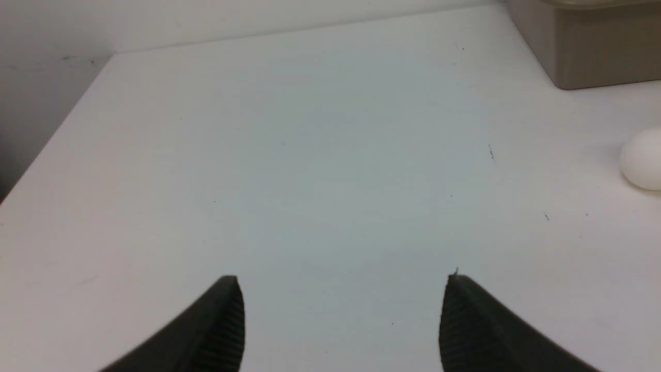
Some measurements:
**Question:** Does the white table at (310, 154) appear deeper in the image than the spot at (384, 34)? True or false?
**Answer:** false

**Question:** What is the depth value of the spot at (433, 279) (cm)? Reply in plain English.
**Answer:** Looking through the camera, the spot at (433, 279) is about 28.3 cm away.

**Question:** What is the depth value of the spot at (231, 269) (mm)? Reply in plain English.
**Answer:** From where the picture was taken, the spot at (231, 269) is about 307 mm away.

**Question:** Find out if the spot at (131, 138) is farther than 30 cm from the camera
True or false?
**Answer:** true

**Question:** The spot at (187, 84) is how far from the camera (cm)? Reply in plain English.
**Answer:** The camera sees the spot at (187, 84) at a depth of 49.9 cm.

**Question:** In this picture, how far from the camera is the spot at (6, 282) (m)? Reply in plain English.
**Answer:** The spot at (6, 282) appears at a camera distance of 0.324 m.

